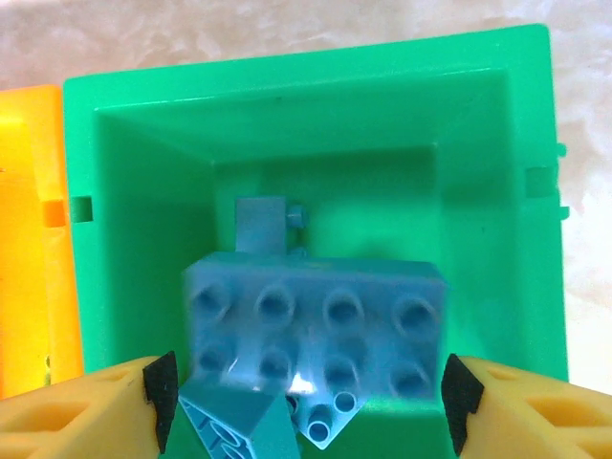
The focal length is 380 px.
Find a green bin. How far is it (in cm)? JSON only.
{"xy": [417, 150], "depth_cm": 16.0}
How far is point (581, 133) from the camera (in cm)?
15.3
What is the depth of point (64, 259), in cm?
10.1
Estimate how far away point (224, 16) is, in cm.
17.2
